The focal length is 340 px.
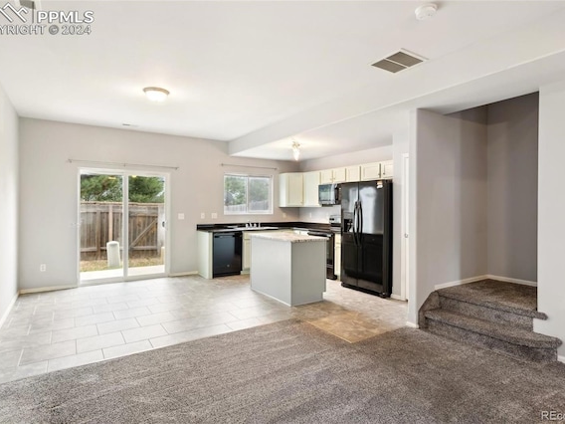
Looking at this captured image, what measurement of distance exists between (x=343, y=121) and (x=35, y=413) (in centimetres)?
410

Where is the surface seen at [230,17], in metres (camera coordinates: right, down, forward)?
(-0.39, -1.46, 2.55)

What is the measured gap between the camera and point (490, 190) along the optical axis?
4.49 m

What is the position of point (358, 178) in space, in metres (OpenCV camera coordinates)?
(1.39, -0.61, 6.15)

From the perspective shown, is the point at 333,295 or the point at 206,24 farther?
the point at 333,295

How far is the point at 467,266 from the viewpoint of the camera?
4289mm

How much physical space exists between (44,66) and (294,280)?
3738mm

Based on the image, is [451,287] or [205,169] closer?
[451,287]

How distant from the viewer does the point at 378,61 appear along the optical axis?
10.6 ft

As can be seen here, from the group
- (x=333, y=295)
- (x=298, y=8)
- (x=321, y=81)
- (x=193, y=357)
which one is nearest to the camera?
(x=298, y=8)

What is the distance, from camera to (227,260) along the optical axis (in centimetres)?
671

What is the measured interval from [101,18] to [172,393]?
9.36 ft

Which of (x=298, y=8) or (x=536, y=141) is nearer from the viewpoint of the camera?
(x=298, y=8)

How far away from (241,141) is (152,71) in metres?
3.31

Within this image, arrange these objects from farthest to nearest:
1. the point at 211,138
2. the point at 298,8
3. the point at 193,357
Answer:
the point at 211,138 → the point at 193,357 → the point at 298,8

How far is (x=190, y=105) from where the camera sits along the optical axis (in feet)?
15.4

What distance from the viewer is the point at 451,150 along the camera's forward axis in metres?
4.10

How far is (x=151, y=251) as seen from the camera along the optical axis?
6.59 m

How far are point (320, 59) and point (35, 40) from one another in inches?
98.9

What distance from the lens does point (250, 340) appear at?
11.3 ft

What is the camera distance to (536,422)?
83.5 inches

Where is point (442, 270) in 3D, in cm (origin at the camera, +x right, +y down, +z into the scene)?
(191, 70, 401)

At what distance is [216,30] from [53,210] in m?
4.58
